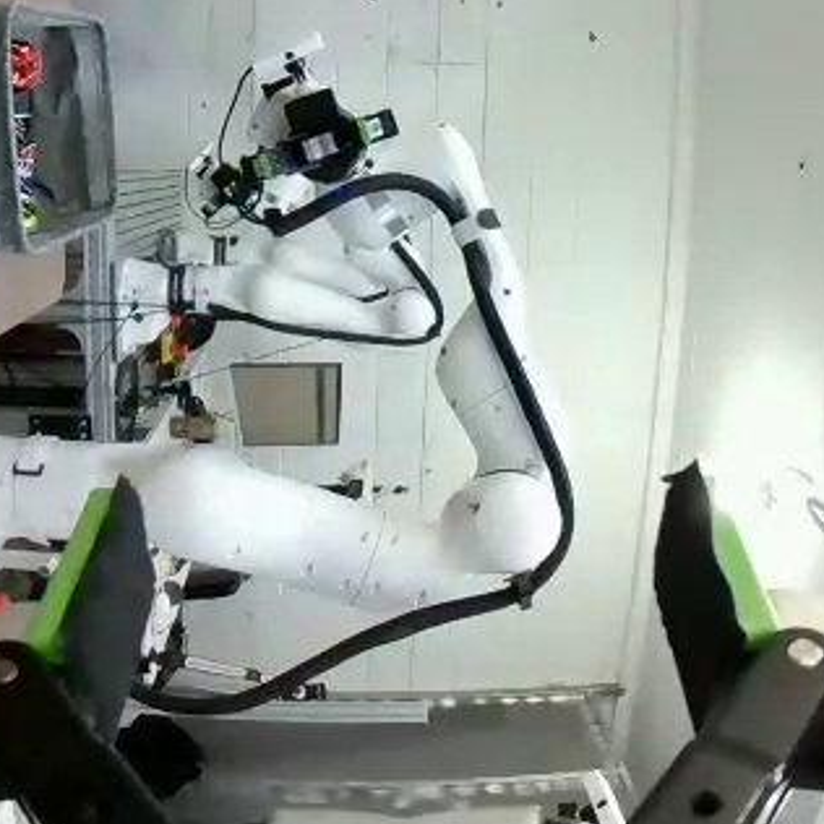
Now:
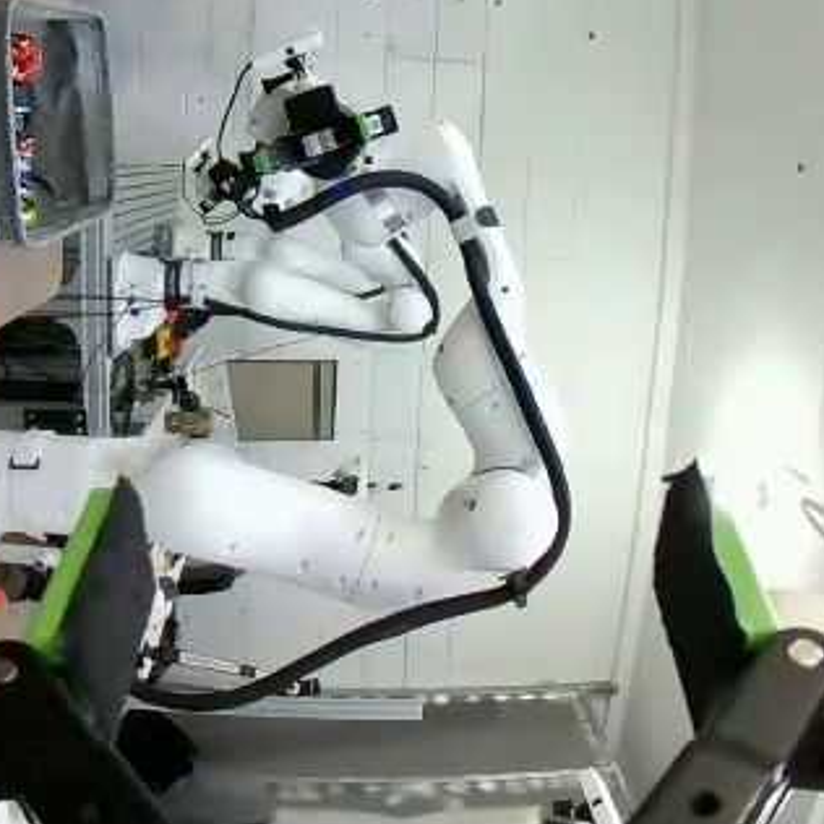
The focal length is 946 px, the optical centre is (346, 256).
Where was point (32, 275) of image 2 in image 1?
[34, 280]
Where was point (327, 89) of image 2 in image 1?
[327, 93]
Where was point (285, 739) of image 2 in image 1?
[292, 743]
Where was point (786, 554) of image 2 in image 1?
[790, 554]
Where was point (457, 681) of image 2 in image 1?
[463, 684]
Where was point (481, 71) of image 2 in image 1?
[482, 74]
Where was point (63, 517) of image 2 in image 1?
[66, 521]
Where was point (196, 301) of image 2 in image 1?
[200, 306]
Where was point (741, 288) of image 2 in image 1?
[745, 288]
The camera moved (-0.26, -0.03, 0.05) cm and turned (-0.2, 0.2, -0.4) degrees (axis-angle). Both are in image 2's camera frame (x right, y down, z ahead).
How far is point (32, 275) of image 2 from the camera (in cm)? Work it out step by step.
Match in image 1: (34, 280)
Lens distortion: too large to triangulate
Depth by eye ~ 104.7 cm
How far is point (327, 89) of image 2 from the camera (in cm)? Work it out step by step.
Match in image 1: (327, 93)
Lens distortion: small
Corrected for the turn = (327, 93) rotated by (0.2, -0.2, 0.4) degrees = (325, 89)
Shift in x = 325 - 327 = -2 px, too small to triangulate
Depth by eye ~ 93.1 cm
